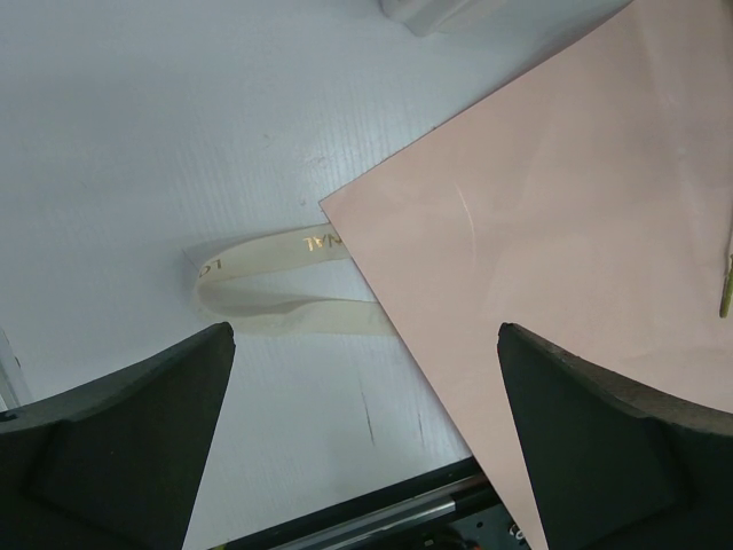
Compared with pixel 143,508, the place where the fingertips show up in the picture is higher.
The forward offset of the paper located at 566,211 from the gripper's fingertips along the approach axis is 17.8 cm.
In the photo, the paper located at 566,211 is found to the right of the gripper.
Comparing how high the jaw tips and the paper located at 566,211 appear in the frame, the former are lower.
